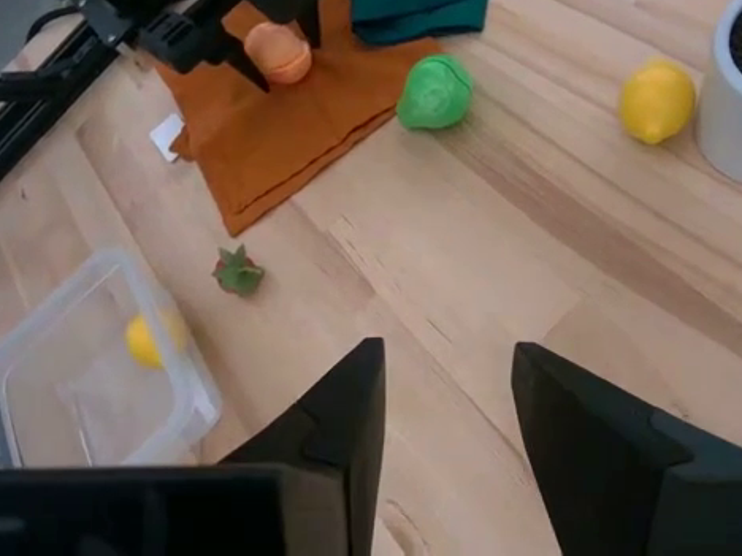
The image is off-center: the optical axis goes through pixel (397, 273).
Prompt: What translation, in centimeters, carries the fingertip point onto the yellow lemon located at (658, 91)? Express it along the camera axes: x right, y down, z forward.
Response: 14.7, -12.8, 19.3

